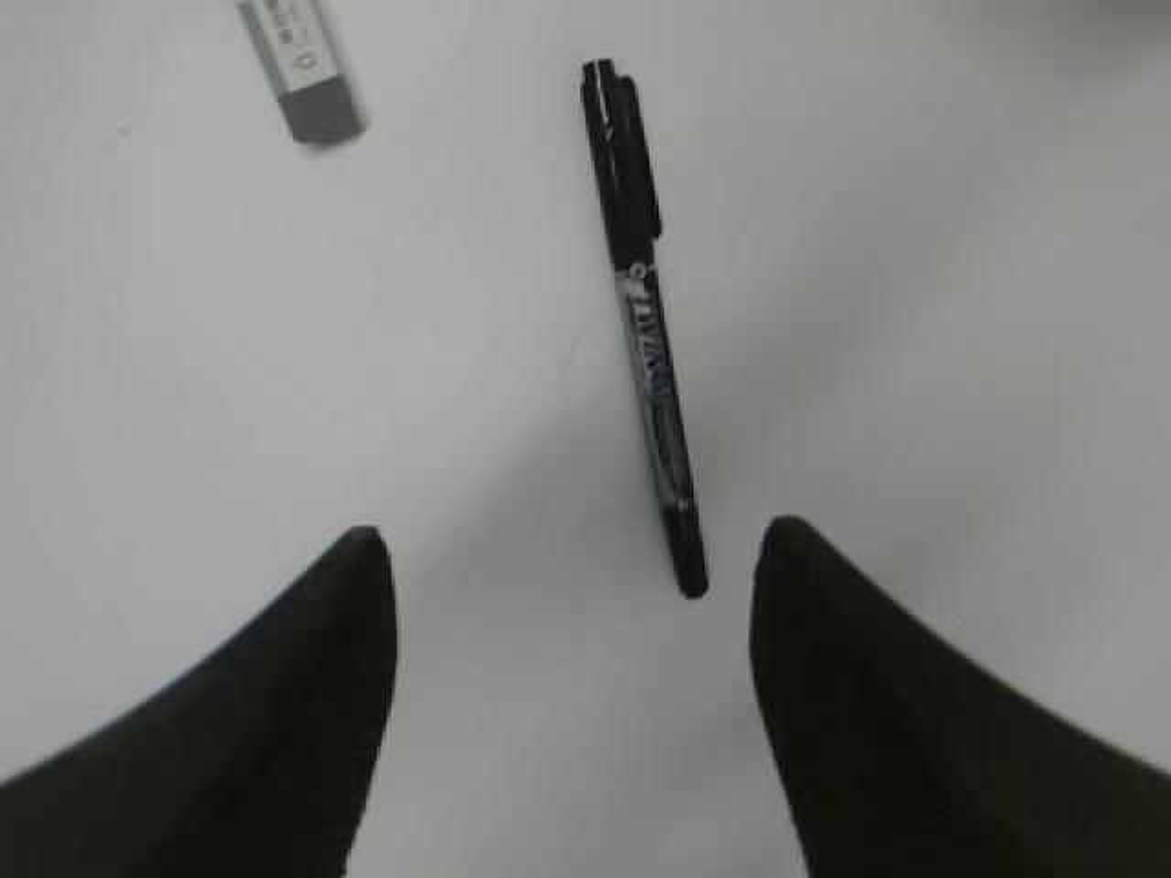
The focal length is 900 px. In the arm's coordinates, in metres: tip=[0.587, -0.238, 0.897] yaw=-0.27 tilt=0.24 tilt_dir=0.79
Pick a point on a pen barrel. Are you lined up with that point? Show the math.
Pen barrel: at (641, 300)
Spot straight below the gripper: (519, 403)
Error right in the image ~ 0.031 m
Error up in the image ~ 0.027 m
Image right, in the arm's axes = (cos(yaw), sin(yaw)) = (cos(-0.27), sin(-0.27)) = (0.964, -0.267)
Image up, in the arm's axes = (-sin(yaw), cos(yaw)) = (0.267, 0.964)
Move = error right * image right + error up * image up = 0.031 * (0.964, -0.267) + 0.027 * (0.267, 0.964) = (0.037, 0.018) m
New position = tip + move = (0.587, -0.238) + (0.037, 0.018) = (0.624, -0.220) m
Distance to move = sqrt(0.037**2 + 0.018**2) = 0.041 m
Lined up (within 0.02 m)? 0.041 >= 0.02, so no
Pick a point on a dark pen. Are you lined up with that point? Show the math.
Dark pen: at (628, 196)
Spot straight below the gripper: (519, 403)
Error right in the image ~ 0.027 m
Error up in the image ~ 0.053 m
Image right, in the arm's axes = (cos(yaw), sin(yaw)) = (cos(-0.27), sin(-0.27)) = (0.964, -0.267)
Image up, in the arm's axes = (-sin(yaw), cos(yaw)) = (0.267, 0.964)
Move = error right * image right + error up * image up = 0.027 * (0.964, -0.267) + 0.053 * (0.267, 0.964) = (0.040, 0.044) m
New position = tip + move = (0.587, -0.238) + (0.040, 0.044) = (0.627, -0.194) m
Distance to move = sqrt(0.040**2 + 0.044**2) = 0.059 m
Lined up (within 0.02 m)? 0.059 >= 0.02, so no
